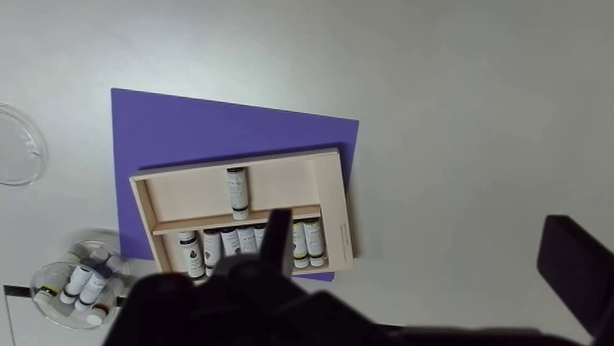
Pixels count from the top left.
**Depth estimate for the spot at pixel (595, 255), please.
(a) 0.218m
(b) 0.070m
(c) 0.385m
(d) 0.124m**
(d)

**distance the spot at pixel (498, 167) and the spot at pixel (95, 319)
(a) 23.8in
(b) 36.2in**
(a)

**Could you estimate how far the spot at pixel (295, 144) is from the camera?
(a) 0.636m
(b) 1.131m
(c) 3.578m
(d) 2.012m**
(a)

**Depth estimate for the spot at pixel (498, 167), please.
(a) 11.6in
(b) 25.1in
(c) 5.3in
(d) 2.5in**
(b)

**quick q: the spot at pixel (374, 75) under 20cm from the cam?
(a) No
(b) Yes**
(a)

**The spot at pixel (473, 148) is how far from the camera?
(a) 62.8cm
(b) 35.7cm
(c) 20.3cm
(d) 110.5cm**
(a)

